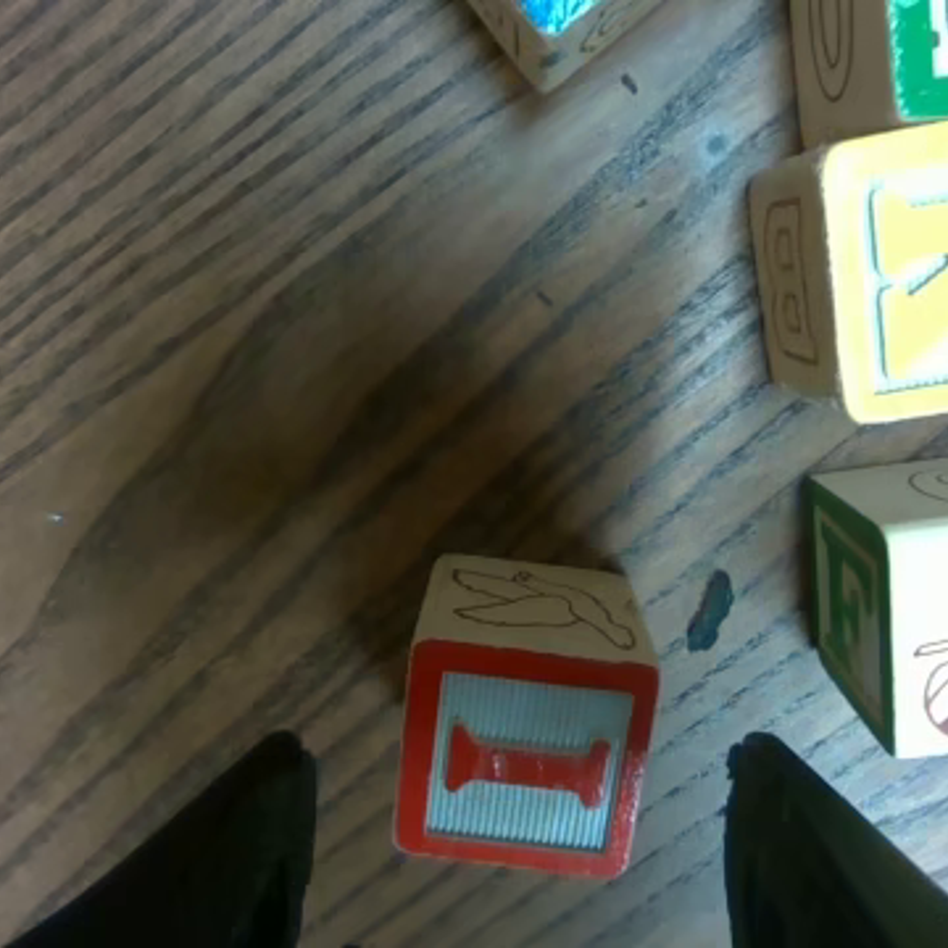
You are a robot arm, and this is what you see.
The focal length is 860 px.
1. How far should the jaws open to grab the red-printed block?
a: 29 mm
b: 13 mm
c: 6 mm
a
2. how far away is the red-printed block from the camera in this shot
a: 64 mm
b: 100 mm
b
